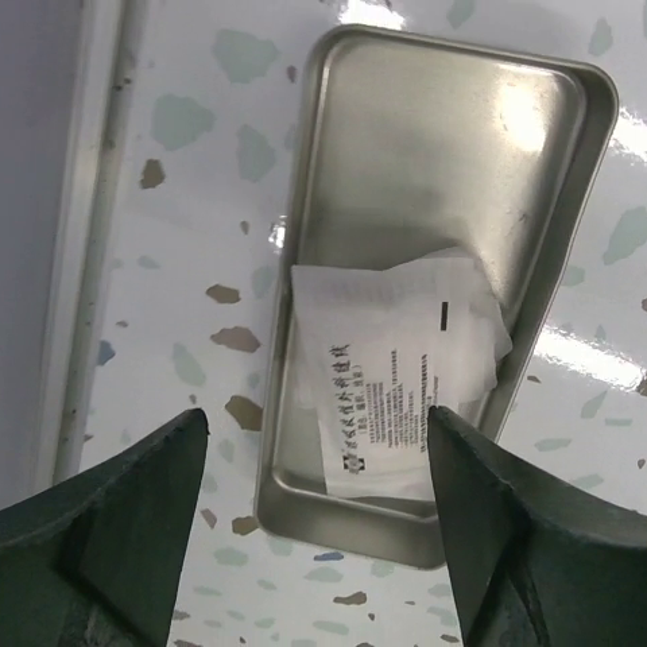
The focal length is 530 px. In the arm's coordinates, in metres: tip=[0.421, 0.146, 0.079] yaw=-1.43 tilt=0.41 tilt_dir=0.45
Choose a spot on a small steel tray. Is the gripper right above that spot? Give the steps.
Small steel tray: at (438, 144)
Spot straight below the gripper: (338, 343)
Gap right in the picture: about 0.030 m
Gap up in the picture: about 0.065 m
Picture right, in the arm's axes = (cos(yaw), sin(yaw)) = (cos(-1.43), sin(-1.43)) = (0.140, -0.990)
Picture up, in the arm's axes = (-sin(yaw), cos(yaw)) = (0.990, 0.140)
Move = gap right * picture right + gap up * picture up = 0.030 * (0.140, -0.990) + 0.065 * (0.990, 0.140) = (0.069, -0.021) m
New position = tip + move = (0.421, 0.146) + (0.069, -0.021) = (0.490, 0.125) m
Distance to move = sqrt(0.069^2 + (-0.021)^2) = 0.072 m
Lined up (within 0.02 m)? 0.072 >= 0.02, so no
